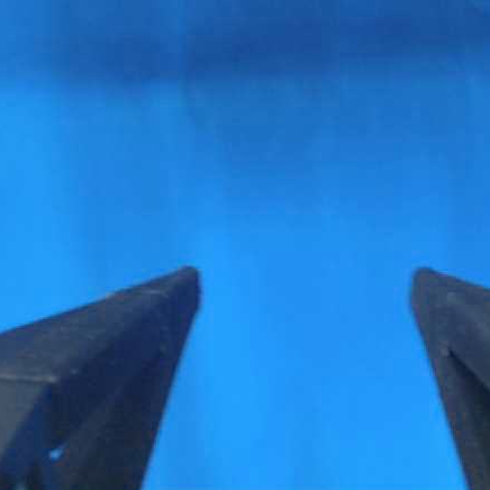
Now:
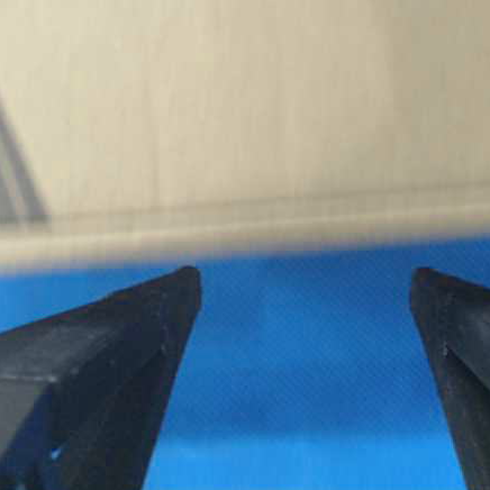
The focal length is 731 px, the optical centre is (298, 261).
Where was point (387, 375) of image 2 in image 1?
[349, 37]
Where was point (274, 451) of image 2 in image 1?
[255, 102]
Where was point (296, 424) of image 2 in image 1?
[272, 78]
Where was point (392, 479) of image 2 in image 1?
[354, 132]
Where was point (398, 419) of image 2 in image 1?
[358, 78]
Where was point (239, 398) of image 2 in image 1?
[225, 53]
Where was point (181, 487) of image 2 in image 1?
[177, 132]
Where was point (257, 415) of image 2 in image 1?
[240, 69]
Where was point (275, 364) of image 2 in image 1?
[255, 23]
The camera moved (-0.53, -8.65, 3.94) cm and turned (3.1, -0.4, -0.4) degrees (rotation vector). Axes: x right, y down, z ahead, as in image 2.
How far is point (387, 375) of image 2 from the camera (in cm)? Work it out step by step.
Same point in image 1: (349, 37)
Lens distortion: small
With the camera's turn undone = (349, 37) rotated by (-3.1, 0.4, 0.4) degrees = (355, 80)
Parallax in y = 80 − 375 = -295 px
Pixels from centre = 80 − 261 = -181 px
Depth = (focal length × move down − pixels from centre × move ahead) / parallax = (731 × (-8.65) − (-181) × 3.94) / (-295) = (-6323.15 − (-713.14)) / (-295) = -5610.01 / (-295) = 19.0 cm
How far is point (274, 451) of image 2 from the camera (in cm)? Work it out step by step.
Same point in image 1: (255, 102)
Lens distortion: small
With the camera's turn undone = (255, 102) rotated by (-3.1, 0.4, 0.4) degrees = (261, 143)
Parallax in y = 143 − 451 = -308 px
Pixels from centre = 143 − 261 = -118 px
Depth = (focal length × move down − pixels from centre × move ahead) / parallax = (731 × (-8.65) − (-118) × 3.94) / (-308) = (-6323.15 − (-464.92)) / (-308) = -5858.23 / (-308) = 19.0 cm
